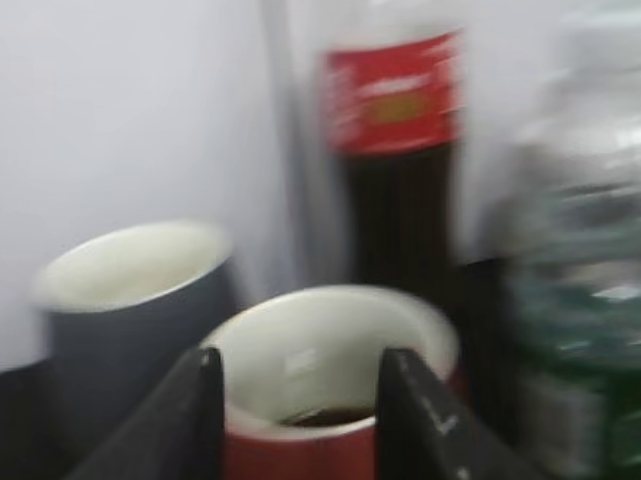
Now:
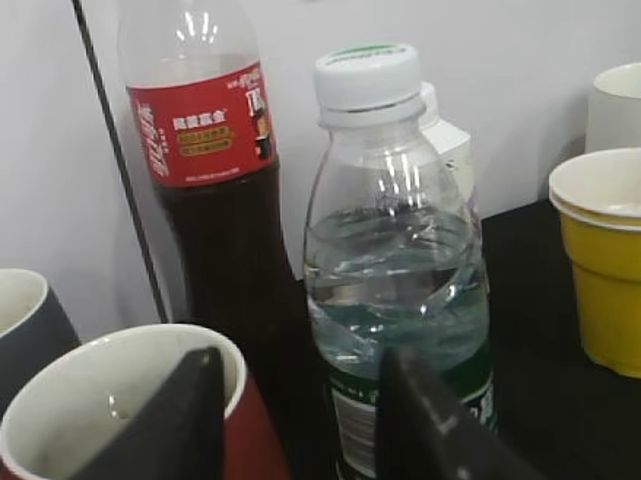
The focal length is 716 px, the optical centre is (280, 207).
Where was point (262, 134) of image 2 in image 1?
[453, 106]
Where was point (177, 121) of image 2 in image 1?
[368, 86]
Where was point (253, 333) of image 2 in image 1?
hidden
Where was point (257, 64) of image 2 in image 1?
[460, 31]
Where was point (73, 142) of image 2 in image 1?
[245, 107]
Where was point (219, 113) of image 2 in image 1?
[414, 80]
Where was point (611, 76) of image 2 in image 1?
out of view
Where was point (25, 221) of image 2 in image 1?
[192, 182]
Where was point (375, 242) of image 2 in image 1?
[616, 218]
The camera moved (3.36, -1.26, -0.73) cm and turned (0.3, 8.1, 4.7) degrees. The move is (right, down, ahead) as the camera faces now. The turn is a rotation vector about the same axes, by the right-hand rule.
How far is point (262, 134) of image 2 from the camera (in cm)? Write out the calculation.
In image 1: (453, 106)
Lens distortion: small
With the camera's turn undone = (453, 106) rotated by (-0.3, -8.1, -4.7) degrees = (340, 103)
Disparity in x = 340 - 262 = 78 px
Pixels from centre = 340 - 280 = 60 px
Depth = (focal length * move right - pixels from centre * move ahead) / disparity = (716 * 3.36 - 60 * (-0.73)) / 78 = (2405.76 - (-43.8)) / 78 = 2449.56 / 78 = 31.4 cm
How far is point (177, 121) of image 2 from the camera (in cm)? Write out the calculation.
In image 1: (368, 86)
Lens distortion: small
With the camera's turn undone = (368, 86) rotated by (-0.3, -8.1, -4.7) degrees = (256, 88)
Disparity in x = 256 - 177 = 79 px
Pixels from centre = 256 - 280 = -24 px
Depth = (focal length * move right - pixels from centre * move ahead) / disparity = (716 * 3.36 - (-24) * (-0.73)) / 79 = (2405.76 - 17.52) / 79 = 2388.24 / 79 = 30.2 cm
